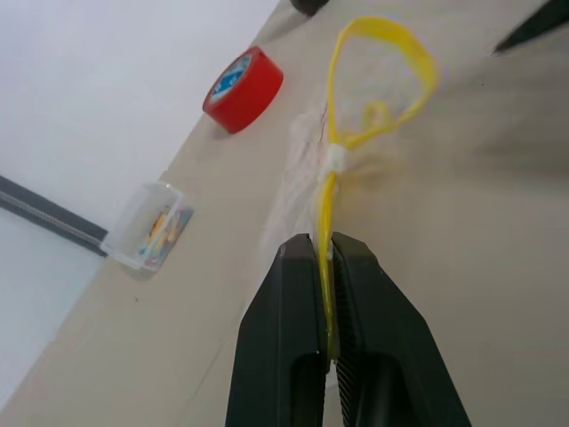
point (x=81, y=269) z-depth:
71.1 centimetres
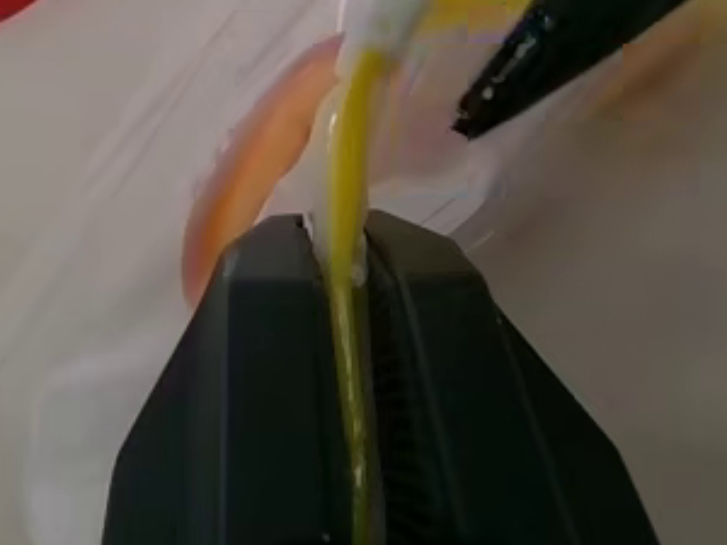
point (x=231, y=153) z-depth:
23.1 centimetres
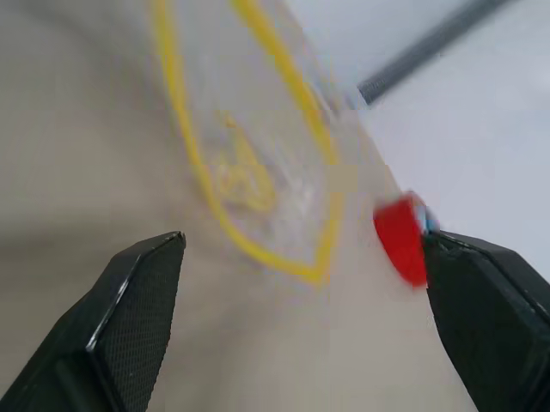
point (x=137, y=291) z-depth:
6.8 centimetres
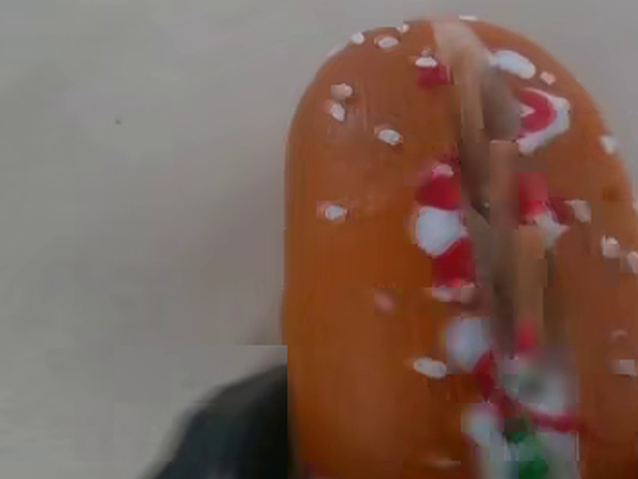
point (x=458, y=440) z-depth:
6.8 centimetres
